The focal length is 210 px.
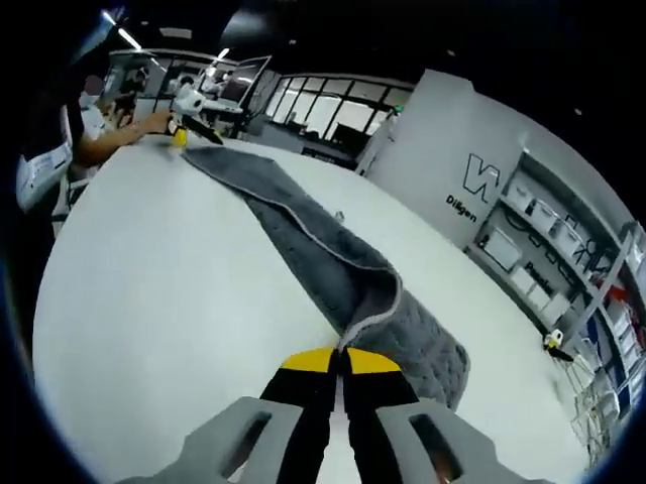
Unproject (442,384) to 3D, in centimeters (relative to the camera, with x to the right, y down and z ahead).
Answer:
(11.9, 14.7, 18.0)

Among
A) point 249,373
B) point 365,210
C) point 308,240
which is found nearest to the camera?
point 249,373

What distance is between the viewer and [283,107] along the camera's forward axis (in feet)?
17.265

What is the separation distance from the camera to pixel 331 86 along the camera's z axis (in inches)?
159.09

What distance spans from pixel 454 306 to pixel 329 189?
483 millimetres

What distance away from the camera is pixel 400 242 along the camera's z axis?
0.530 metres

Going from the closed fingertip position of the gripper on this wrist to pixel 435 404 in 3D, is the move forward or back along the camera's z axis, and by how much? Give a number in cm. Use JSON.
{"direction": "back", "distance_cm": 7.0}

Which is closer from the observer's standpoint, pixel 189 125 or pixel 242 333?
pixel 242 333

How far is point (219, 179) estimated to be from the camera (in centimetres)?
36.8

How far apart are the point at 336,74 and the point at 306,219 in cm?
532.5

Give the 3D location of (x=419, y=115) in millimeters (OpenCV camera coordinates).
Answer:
(1141, -1836, 2294)

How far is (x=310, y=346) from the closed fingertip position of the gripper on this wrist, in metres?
0.067

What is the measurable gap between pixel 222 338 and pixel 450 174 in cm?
281.5

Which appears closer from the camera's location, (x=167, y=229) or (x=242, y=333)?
(x=242, y=333)

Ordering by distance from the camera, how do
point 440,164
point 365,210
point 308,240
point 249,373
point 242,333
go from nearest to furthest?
point 249,373 < point 242,333 < point 308,240 < point 365,210 < point 440,164

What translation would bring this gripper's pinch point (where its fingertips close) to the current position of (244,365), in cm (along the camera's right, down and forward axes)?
(-7.9, 3.0, 0.6)

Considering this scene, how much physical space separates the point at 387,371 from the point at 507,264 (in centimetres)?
232.0

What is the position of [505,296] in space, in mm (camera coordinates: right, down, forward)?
(722, 193, 679)

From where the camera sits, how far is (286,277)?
0.239 meters

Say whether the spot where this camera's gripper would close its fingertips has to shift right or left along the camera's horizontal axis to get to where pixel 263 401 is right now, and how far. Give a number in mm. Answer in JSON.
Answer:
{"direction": "left", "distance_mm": 36}

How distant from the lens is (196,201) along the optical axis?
0.899 feet

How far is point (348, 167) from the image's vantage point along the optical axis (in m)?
2.745

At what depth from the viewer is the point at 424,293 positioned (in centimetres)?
35.8

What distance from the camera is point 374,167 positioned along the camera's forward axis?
2.815 metres

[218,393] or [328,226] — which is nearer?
[218,393]

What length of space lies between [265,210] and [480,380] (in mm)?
430

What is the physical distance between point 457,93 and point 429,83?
0.431 meters
